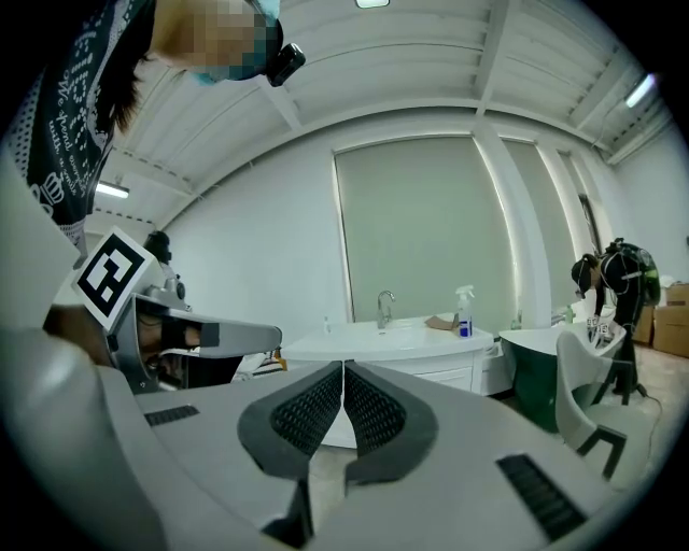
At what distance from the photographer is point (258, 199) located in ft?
5.599

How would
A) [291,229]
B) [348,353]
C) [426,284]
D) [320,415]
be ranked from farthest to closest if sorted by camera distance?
[291,229], [426,284], [348,353], [320,415]

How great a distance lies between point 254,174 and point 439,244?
7.853ft

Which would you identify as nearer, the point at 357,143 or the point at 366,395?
the point at 366,395

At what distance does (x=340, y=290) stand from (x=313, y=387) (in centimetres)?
124.1

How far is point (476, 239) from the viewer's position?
124.6cm

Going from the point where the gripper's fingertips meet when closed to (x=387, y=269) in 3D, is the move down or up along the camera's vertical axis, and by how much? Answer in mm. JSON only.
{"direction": "up", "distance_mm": 128}

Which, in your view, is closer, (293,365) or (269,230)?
(293,365)

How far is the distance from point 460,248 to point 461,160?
105.0cm

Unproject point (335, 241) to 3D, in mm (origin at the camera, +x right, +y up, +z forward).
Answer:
(-85, 319, 1386)

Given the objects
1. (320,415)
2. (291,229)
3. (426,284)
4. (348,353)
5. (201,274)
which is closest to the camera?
(320,415)

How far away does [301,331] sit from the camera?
1.382 metres

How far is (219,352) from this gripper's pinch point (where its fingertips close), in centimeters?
9.9

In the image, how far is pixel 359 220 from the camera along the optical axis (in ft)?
4.983

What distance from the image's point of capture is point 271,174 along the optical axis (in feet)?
5.595

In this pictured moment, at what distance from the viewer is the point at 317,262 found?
1.401 m

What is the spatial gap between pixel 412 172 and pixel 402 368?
176.3 cm

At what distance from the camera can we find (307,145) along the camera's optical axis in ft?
5.333

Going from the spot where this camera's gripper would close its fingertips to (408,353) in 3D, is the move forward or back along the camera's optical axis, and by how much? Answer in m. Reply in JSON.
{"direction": "forward", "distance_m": 0.532}

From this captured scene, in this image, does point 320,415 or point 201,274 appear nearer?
point 320,415

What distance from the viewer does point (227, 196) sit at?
1.908 meters

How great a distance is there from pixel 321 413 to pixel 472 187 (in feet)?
6.738

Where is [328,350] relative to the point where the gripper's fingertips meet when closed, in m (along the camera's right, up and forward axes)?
(-0.073, -0.305, 0.649)

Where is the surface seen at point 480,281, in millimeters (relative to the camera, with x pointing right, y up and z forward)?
(1226, -31, 1209)

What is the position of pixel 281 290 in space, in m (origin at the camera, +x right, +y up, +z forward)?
(-0.607, -0.115, 1.480)

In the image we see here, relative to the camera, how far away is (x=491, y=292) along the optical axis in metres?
1.173

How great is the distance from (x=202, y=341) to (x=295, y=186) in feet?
6.137
